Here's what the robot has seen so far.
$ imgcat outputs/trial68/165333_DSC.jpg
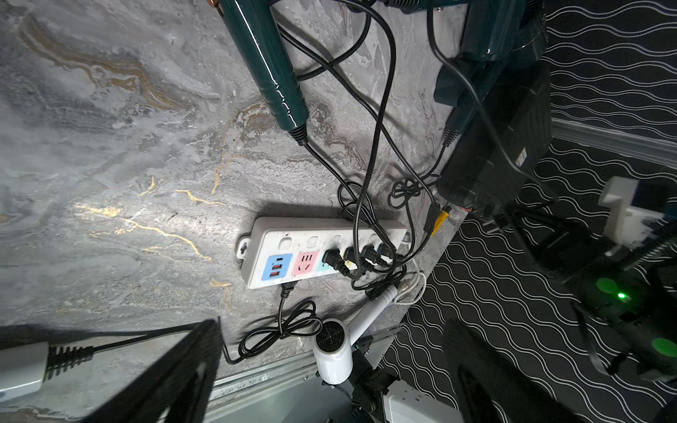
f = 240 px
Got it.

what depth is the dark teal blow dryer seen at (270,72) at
Looks like 182 millimetres.
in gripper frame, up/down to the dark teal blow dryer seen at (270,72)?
I'd say 87 millimetres up.
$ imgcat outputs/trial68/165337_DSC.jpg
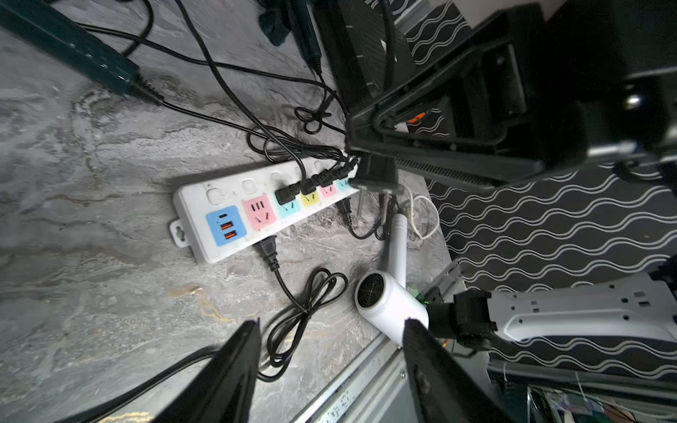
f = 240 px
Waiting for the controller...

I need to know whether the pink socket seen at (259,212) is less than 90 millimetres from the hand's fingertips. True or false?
false
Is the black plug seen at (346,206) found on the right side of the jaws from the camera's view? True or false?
true
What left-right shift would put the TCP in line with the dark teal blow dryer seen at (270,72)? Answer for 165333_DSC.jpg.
Maybe 48 millimetres left.
